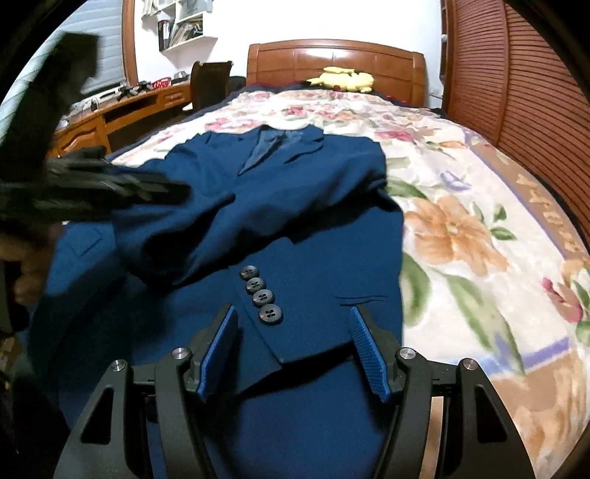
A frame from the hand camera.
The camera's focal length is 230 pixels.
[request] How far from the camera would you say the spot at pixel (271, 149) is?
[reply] 37 cm.
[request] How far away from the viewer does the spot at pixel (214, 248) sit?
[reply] 16 cm.
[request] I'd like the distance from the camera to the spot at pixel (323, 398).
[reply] 9 cm.
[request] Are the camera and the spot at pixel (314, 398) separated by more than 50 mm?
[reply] Yes.
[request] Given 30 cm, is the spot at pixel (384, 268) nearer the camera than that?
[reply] Yes.
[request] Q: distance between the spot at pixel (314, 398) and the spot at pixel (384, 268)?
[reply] 11 cm.
